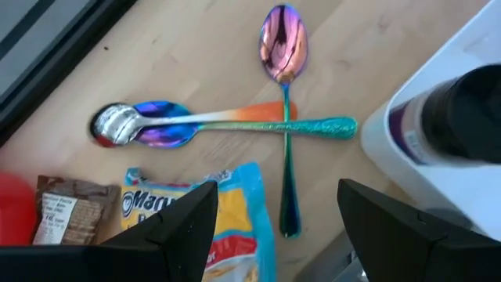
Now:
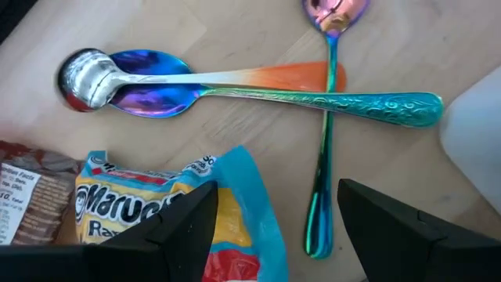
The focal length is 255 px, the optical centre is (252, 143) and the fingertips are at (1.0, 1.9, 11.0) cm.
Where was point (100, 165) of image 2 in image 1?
[137, 178]
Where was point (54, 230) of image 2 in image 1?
[90, 240]
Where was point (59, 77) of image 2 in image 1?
[90, 125]
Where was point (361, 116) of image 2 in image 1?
[308, 135]
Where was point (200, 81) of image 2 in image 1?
[198, 120]
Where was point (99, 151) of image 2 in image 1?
[134, 168]
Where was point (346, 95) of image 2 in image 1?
[297, 122]
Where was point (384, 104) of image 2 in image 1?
[321, 126]
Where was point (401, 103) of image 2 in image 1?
[332, 124]
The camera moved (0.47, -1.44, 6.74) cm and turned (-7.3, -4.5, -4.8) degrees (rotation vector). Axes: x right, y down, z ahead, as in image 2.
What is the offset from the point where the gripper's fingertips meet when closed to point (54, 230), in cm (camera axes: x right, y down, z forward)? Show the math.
Match in image 1: (90, 240)
Lens distortion: small
Corrected for the turn = (90, 240) rotated by (7.3, 4.5, 4.8) degrees = (116, 189)
Parallax in x = 116 − 54 = 62 px
Pixels from centre = 116 − 252 = -136 px
Depth = (focal length × move right − pixels from centre × move ahead) ÷ parallax = (255 × 0.47 − (-136) × 6.74) ÷ 62 = (119.85 − (-916.64)) ÷ 62 = 1036.49 ÷ 62 = 16.7 cm
Right of the camera ≈ -13.2 cm
Down from the camera ≈ 5.8 cm
From the fingertips = (right, down, depth) − fingertips = (-13.2, 5.8, 16.7) − (1.0, 1.9, 11.0) = (-14.2, 3.9, 5.7) cm
Between the fingers? no
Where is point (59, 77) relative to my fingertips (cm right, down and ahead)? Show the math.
Match in image 1: (90, 125)
Lens distortion: small
Corrected for the turn = (90, 125) rotated by (7.3, 4.5, 4.8) degrees = (117, 81)
Parallax in x = 117 − 59 = 58 px
Pixels from centre = 117 − 252 = -135 px
Depth = (focal length × move right − pixels from centre × move ahead) ÷ parallax = (255 × 0.47 − (-135) × 6.74) ÷ 58 = (119.85 − (-909.9)) ÷ 58 = 1029.75 ÷ 58 = 17.8 cm
Right of the camera ≈ -13.7 cm
Down from the camera ≈ -4.7 cm
From the fingertips = (right, down, depth) − fingertips = (-13.7, -4.7, 17.8) − (1.0, 1.9, 11.0) = (-14.7, -6.6, 6.8) cm
Between the fingers? no
